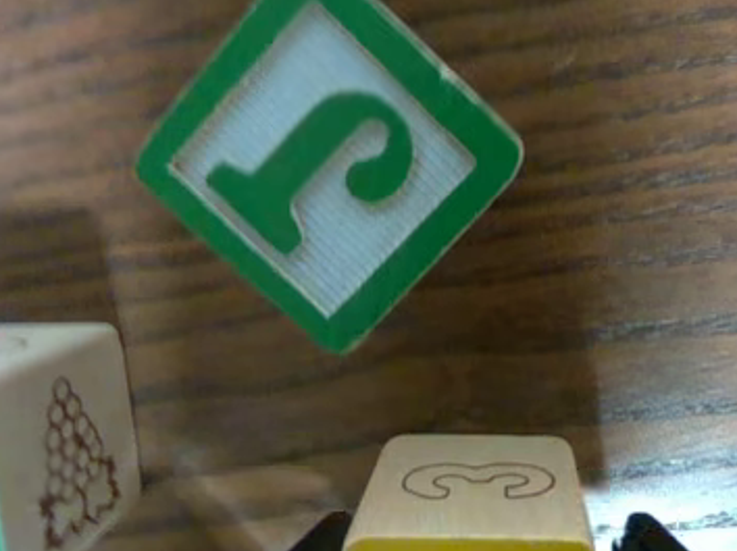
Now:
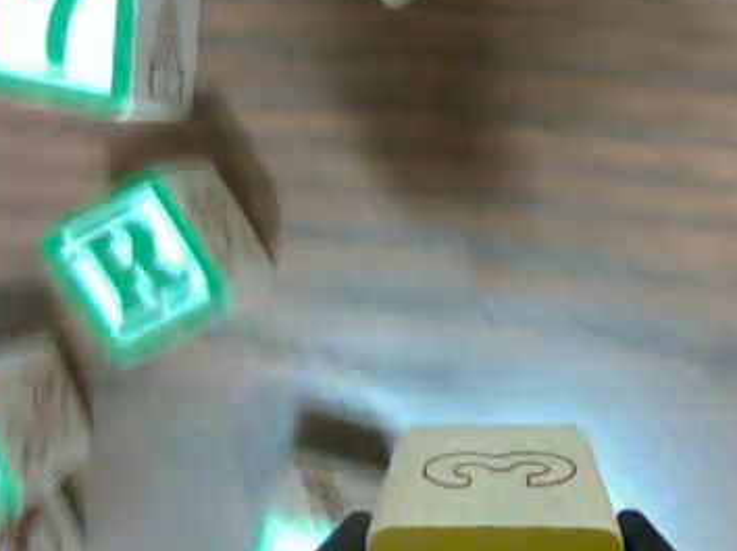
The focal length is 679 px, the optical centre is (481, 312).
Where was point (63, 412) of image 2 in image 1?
out of view
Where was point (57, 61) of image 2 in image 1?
out of view
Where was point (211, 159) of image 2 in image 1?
[183, 545]
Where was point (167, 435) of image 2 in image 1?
out of view
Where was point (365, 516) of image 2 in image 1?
on the gripper
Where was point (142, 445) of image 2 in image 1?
out of view
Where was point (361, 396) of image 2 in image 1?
out of view
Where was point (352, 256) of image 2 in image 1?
out of view
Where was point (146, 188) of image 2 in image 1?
out of view
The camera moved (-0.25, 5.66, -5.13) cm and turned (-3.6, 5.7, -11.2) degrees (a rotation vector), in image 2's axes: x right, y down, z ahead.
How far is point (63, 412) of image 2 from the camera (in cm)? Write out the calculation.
In image 1: out of view, so can't triangulate
Depth by eye ≈ 16.8 cm
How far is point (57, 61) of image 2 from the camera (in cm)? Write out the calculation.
In image 1: out of view, so can't triangulate
Depth by eye ≈ 12.4 cm
